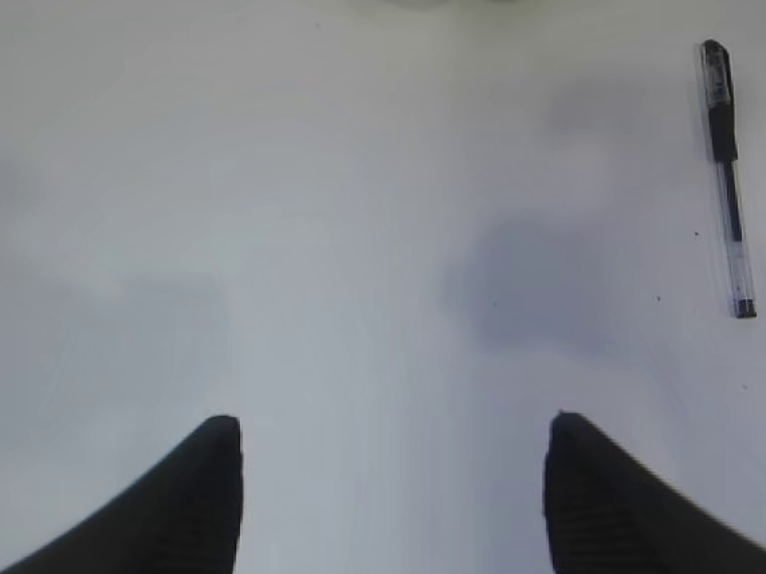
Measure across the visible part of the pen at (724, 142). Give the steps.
Actual size ≈ 15.1 cm
Edge pixels: (714, 41), (742, 319)
Apparent size = √((742 − 714)² + (319 − 41)²) = 279 px
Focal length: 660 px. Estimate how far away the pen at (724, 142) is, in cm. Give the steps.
Depth = focal length × actual size / apparent size = 660 × 15.1 / 279 = 35.7 cm
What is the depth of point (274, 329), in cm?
33.1
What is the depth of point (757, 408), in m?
0.326
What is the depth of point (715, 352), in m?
0.331
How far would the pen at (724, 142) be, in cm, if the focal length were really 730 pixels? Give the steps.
Depth = focal length × actual size / apparent size = 730 × 15.1 / 279 = 39.5 cm
